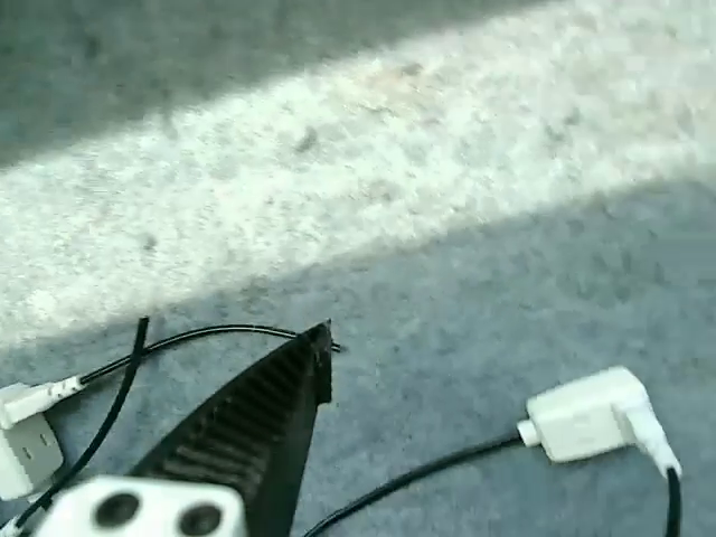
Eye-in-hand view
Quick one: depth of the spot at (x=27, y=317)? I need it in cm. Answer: 24.8 centimetres.
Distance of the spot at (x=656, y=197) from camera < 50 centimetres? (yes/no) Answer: Yes.
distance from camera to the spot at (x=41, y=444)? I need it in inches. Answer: 9.6 inches.
